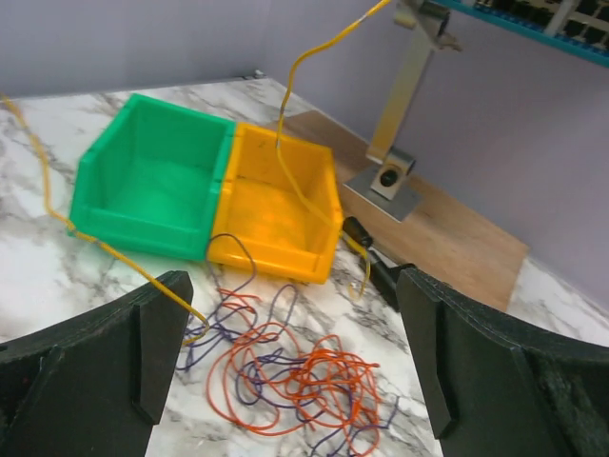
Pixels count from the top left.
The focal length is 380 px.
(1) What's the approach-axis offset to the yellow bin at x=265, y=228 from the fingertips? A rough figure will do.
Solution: Around 8 in
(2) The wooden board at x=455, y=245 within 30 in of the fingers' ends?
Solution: Yes
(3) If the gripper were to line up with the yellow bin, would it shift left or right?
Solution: Left
